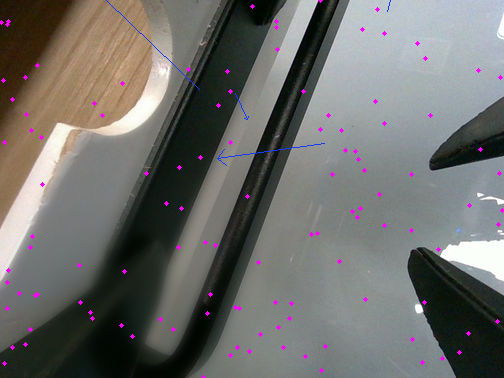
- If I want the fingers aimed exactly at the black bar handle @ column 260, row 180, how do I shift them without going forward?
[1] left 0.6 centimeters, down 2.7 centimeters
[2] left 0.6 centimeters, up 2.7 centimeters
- 2
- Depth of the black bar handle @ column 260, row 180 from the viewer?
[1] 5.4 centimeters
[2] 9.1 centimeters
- 2
